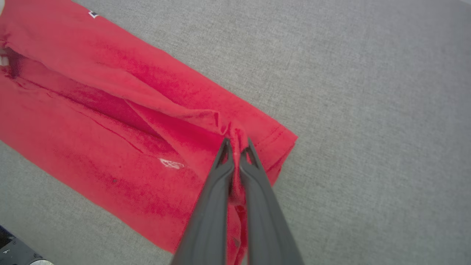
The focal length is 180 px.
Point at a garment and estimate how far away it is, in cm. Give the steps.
Position in the image: (120, 120)
Edges: (78, 192), (164, 52)
Apparent size = √((164 - 78)² + (192 - 52)²) = 164 px
Physical size ≈ 14.8 cm
Depth = focal length · physical size / apparent size = 180 · 14.8 / 164 = 16.2 cm
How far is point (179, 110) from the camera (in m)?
0.144
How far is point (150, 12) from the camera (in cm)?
19.2
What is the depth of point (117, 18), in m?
0.191
